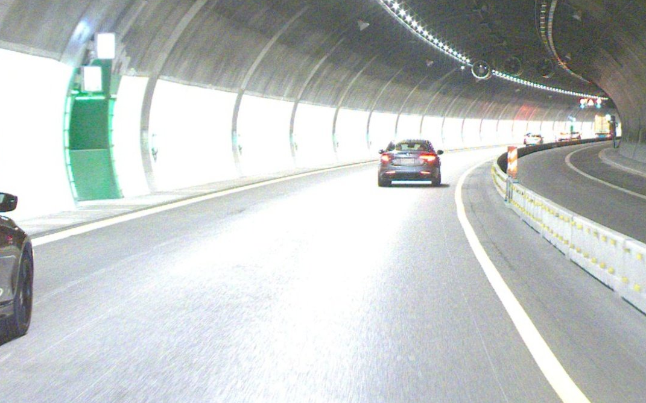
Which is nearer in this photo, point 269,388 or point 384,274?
point 269,388

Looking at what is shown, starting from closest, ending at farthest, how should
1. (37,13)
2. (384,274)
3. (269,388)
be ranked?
(269,388) → (384,274) → (37,13)

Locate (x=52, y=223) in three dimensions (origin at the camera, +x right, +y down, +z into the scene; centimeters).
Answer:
(-434, 35, 3335)

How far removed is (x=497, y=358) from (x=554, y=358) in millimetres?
408

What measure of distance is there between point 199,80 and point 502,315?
4219 centimetres

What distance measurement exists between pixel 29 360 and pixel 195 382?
1703mm

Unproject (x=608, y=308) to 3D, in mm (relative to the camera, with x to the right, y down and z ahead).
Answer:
(2547, 955, 18420)

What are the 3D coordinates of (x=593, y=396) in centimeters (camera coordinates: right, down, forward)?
(159, 114, 1215)

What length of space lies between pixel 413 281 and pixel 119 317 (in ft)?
16.7

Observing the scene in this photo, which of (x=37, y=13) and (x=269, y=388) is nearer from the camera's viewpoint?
(x=269, y=388)

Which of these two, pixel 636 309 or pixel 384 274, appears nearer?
pixel 636 309

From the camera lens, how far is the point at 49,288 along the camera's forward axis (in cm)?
2014

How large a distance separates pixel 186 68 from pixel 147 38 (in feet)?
26.2

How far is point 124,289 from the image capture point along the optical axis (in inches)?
794

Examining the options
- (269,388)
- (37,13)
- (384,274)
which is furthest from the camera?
(37,13)

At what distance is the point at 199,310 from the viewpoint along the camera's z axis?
18.0 m

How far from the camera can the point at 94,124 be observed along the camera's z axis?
4884 cm

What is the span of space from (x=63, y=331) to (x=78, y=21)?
79.2 feet

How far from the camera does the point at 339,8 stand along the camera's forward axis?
77.4 m

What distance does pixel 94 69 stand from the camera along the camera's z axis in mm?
43427

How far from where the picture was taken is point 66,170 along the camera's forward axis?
1613 inches

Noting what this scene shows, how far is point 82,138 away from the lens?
43185 mm

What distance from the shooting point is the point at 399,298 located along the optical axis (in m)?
19.4
